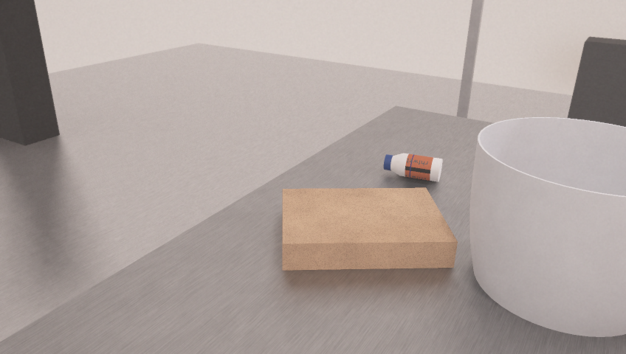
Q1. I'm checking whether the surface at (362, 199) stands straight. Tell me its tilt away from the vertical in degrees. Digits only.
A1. 90

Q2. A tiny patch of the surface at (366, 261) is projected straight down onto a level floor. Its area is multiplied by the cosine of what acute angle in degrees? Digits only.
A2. 90

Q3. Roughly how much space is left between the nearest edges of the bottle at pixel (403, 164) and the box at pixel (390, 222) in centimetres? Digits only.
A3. 10.9

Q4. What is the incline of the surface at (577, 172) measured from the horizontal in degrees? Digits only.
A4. 86

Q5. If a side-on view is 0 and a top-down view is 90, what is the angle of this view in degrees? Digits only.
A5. 24

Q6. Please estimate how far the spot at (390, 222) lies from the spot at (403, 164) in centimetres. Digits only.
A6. 24.9

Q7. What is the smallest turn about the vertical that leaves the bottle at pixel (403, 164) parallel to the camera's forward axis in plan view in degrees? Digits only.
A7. 70

